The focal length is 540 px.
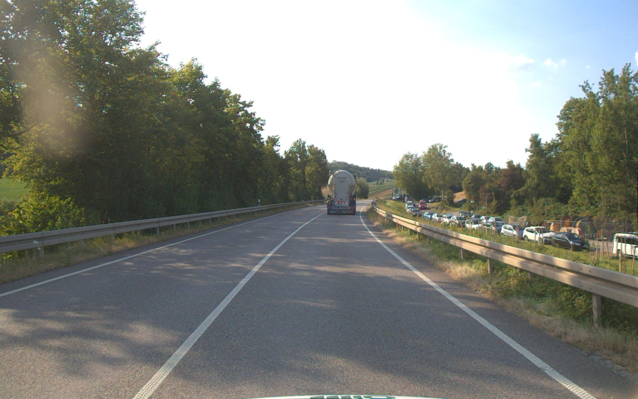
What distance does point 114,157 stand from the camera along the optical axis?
957 inches

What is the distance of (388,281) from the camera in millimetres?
10193

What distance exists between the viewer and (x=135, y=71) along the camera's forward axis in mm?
22386

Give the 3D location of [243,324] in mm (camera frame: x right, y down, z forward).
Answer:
(-993, 1494, 6584)

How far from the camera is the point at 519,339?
6.03 meters

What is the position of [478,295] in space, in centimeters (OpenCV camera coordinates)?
(255, 156, 882)

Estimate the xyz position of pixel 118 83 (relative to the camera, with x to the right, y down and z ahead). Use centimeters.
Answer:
(-900, -469, 2346)

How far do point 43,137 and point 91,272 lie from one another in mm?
13900

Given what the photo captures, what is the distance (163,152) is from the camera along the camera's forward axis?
2864 cm

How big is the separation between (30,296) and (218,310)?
3.25 metres

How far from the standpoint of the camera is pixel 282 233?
23548 millimetres

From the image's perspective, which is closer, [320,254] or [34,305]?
[34,305]

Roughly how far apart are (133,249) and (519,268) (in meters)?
11.2

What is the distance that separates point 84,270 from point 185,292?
3.57m

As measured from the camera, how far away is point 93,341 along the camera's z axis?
577 centimetres

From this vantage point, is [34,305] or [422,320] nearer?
[422,320]

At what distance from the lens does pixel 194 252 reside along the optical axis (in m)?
15.3

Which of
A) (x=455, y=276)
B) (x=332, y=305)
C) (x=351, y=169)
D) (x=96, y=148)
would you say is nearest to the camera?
(x=332, y=305)

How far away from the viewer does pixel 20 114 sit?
16209mm

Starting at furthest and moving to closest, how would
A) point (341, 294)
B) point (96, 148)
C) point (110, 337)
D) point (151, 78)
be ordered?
point (151, 78) → point (96, 148) → point (341, 294) → point (110, 337)

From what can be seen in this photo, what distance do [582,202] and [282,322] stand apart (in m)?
79.1

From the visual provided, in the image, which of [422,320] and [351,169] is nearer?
[422,320]

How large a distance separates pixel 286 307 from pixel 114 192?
18642mm
